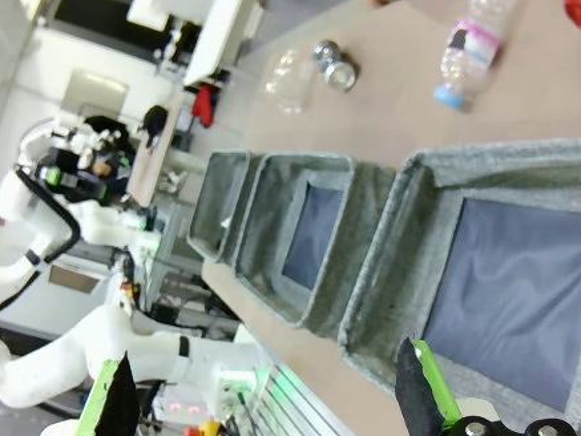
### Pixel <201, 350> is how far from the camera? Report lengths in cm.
Roughly 105.3 cm from the viewpoint.

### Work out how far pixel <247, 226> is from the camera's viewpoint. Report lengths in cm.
Estimated at 80.4 cm.

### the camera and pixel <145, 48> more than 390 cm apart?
Yes

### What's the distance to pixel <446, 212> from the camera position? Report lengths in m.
Close to 0.493 m.

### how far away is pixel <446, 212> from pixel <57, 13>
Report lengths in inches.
253.4 in

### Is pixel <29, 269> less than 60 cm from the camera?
No

